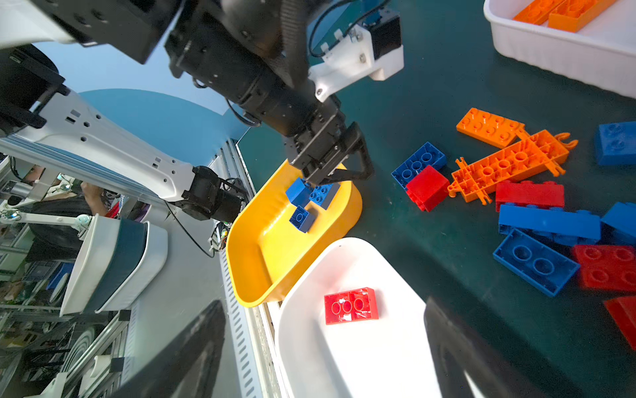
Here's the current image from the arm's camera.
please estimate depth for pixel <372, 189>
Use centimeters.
35.2 centimeters
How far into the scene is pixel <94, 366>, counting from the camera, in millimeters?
580 millimeters
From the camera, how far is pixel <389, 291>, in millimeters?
271 millimeters
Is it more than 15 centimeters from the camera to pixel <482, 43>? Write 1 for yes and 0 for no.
1
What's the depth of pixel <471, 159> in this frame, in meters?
0.285 meters
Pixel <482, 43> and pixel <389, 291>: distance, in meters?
0.372 meters
